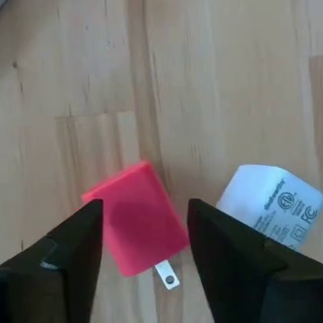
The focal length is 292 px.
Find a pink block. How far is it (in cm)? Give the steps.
Location: (136, 218)
Edge pixels: (108, 249), (176, 214)
Size in pixels = √((176 − 108)² + (249 − 214)²) = 76 px
Real size ≈ 3.1 cm
Depth = focal length × real size ÷ size in pixels = 292 × 3.1 ÷ 76 = 11.9 cm
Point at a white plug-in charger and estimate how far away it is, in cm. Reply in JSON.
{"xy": [273, 206], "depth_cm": 11.3}
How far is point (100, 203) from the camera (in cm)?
10.0
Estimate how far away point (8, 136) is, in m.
0.146
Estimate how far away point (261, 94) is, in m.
0.152
